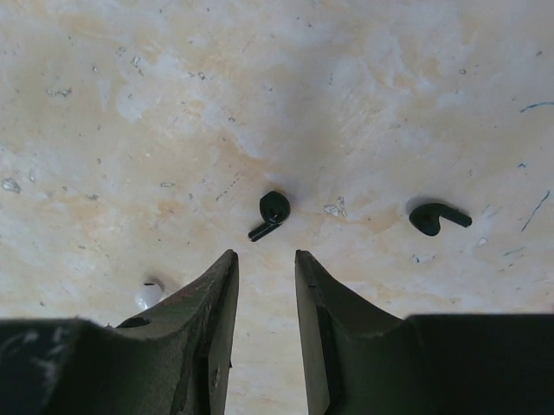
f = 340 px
### Are my finger tips less than 1 centimetre off from the black earbud at (273, 213)? Reply YES or NO. (Use null if it's out of view.)
NO

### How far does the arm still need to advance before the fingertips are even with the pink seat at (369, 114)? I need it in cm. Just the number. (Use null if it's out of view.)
null

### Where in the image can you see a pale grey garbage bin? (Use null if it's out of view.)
null

